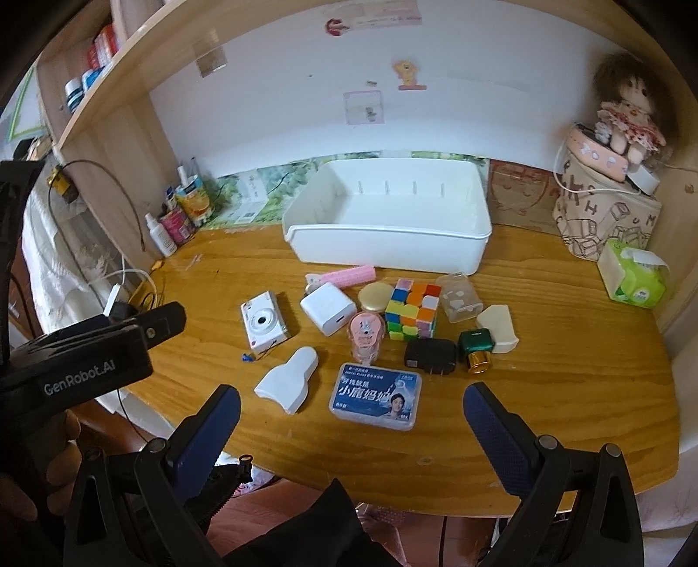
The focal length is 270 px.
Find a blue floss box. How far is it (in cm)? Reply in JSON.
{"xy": [369, 394], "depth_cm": 26.2}
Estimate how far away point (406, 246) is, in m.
0.355
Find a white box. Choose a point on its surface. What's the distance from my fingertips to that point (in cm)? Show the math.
Where the fingertips would meet: at (355, 382), depth ≈ 12.9 cm
White box: at (328, 308), depth ≈ 34.5 cm
Forward = object depth - fingertip depth = 34.5 - 12.9 = 21.6 cm
Right of the fingertips ≈ -3.3 cm
Down from the fingertips ≈ -3.7 cm
Straight-line distance = sqrt(forward^2 + right^2 + down^2) = sqrt(21.6^2 + (-3.3)^2 + (-3.7)^2) = 22.2 cm
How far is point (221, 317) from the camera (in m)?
0.412
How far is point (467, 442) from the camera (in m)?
0.241
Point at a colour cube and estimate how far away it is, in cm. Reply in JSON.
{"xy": [410, 312], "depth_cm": 29.1}
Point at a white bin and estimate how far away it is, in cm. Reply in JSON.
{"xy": [408, 213], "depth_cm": 49.0}
